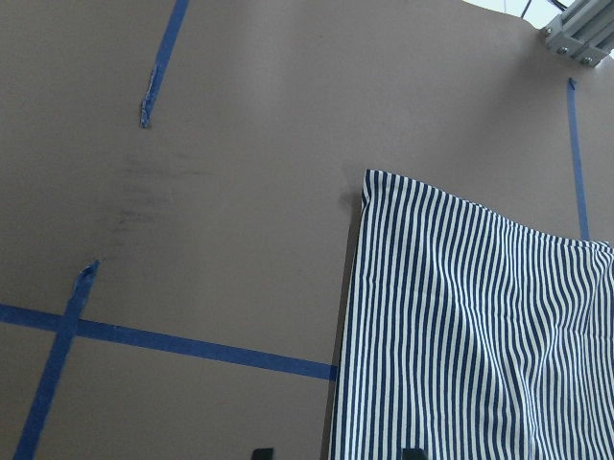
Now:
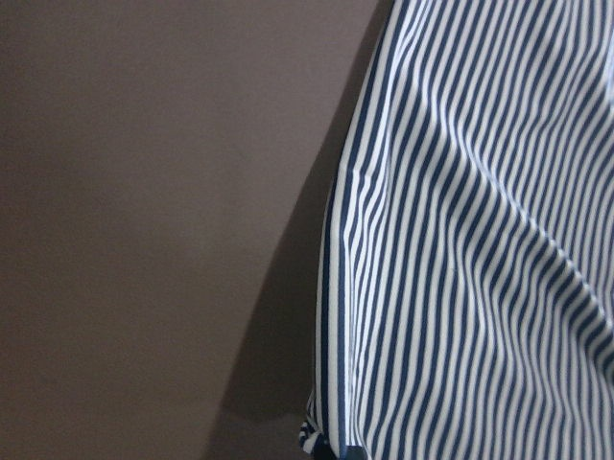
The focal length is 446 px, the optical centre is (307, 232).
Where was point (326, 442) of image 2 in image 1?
out of view
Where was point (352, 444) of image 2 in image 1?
out of view
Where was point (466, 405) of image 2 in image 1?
out of view
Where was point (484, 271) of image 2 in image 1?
out of view
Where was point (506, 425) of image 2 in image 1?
out of view
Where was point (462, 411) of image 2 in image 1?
out of view
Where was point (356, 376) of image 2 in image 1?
out of view
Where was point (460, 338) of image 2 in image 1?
out of view
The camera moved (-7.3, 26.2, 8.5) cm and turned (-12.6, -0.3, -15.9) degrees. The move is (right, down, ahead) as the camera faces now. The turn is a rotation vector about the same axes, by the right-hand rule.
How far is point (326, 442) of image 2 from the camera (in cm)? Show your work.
Match in image 1: out of view, so can't triangulate
Depth by eye: about 14.7 cm
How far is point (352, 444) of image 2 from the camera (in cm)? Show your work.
Match in image 1: out of view, so can't triangulate
Depth by eye: about 14.6 cm
